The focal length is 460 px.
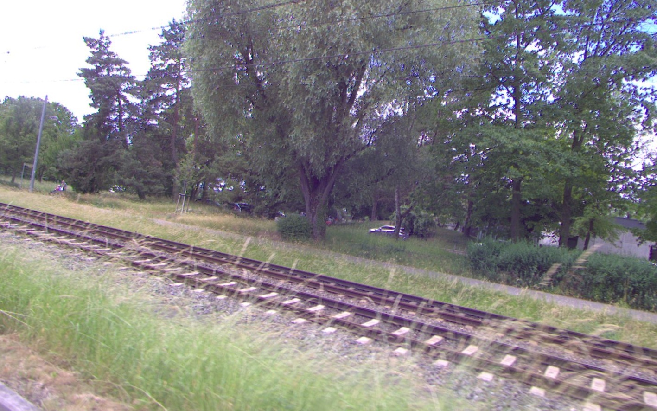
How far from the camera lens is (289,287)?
1124 centimetres

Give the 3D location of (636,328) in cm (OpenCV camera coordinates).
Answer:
(890, 342, 1249)

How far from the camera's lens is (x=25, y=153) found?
164ft

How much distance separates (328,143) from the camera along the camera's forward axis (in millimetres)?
22584

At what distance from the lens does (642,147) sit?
33993 mm

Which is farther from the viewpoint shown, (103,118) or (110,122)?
(110,122)

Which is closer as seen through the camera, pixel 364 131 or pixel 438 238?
pixel 364 131

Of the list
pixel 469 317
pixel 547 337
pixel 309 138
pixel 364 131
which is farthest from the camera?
pixel 364 131

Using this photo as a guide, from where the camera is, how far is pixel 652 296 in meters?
16.0

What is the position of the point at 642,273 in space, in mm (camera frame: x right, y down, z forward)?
(11751, 2452, 16211)

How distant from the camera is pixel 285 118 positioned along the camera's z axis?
25.6 m

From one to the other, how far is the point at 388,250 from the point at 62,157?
2917 centimetres

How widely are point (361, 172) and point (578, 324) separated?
637 inches

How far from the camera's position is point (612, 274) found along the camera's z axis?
53.8 ft

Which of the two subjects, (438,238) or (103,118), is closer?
(103,118)

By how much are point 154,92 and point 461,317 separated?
40.4m

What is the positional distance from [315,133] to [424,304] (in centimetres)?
1318

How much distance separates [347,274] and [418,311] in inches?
229

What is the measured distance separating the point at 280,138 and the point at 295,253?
25.9ft

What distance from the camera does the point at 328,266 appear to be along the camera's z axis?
58.7 feet

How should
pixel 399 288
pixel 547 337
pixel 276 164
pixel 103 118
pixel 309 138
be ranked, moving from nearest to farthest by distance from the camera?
pixel 547 337, pixel 399 288, pixel 309 138, pixel 276 164, pixel 103 118

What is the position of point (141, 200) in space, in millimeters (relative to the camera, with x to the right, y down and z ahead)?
(-16285, -396, 41401)

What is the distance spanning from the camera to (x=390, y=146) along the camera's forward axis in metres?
26.8
